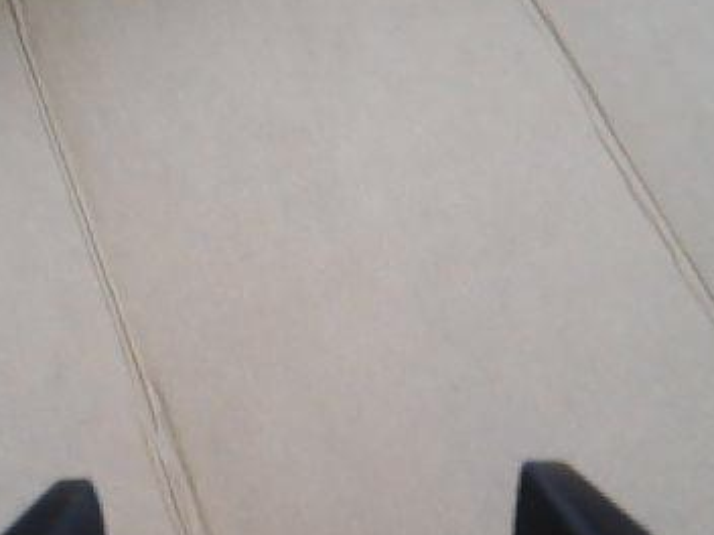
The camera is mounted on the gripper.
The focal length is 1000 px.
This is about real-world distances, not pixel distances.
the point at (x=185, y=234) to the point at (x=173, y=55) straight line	2.8in
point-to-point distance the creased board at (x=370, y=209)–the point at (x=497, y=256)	1.8in
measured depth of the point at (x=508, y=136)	13.8in
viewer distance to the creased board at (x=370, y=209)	13.2in
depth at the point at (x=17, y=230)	12.9in
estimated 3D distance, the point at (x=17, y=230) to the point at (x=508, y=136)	6.7in
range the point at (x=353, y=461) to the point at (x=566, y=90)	6.0in
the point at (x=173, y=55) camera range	14.2in
